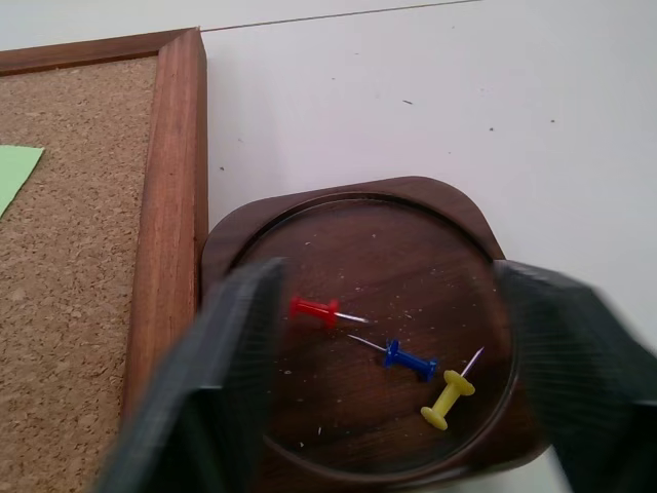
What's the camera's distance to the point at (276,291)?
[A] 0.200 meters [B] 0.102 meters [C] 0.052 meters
B
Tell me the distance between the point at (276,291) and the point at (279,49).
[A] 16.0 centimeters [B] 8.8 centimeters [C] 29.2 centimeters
A
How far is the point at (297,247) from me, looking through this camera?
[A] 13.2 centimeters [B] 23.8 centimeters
A
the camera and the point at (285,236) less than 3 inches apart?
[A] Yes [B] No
B
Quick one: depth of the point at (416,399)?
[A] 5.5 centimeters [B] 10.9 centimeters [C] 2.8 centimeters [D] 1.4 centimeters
B
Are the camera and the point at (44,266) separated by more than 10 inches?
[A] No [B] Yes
A
